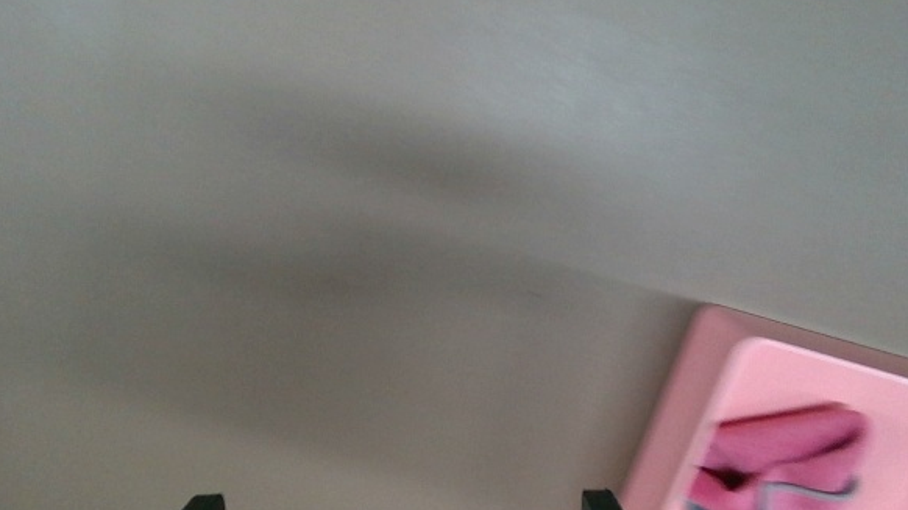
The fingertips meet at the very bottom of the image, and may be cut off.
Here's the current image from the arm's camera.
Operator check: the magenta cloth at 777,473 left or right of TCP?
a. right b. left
a.

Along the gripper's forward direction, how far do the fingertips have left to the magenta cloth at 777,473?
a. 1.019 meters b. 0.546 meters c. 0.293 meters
c.

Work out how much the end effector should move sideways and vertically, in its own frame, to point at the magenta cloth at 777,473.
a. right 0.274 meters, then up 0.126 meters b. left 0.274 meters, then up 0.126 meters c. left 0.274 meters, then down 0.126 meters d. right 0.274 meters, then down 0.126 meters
d.

